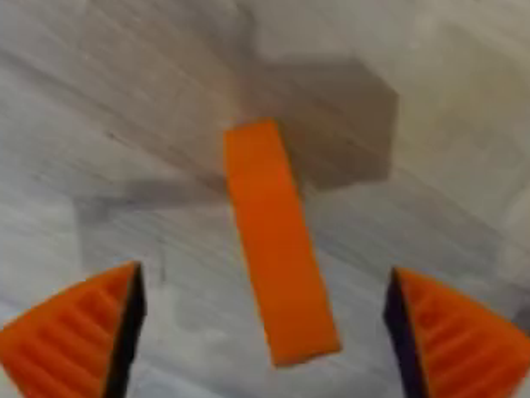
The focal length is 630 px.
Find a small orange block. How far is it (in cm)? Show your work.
Location: (287, 280)
Endpoints: (244, 251), (307, 234)
Span in pixels = √((307 − 244)² + (251 − 234)²) = 65 px
Physical span ≈ 1.9 cm
Distance from the camera = focal length × physical span ÷ span in pixels = 630 × 1.9 ÷ 65 = 18.4 cm
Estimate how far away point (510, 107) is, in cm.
23.3
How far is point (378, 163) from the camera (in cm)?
24.1
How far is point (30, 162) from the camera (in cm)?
22.9
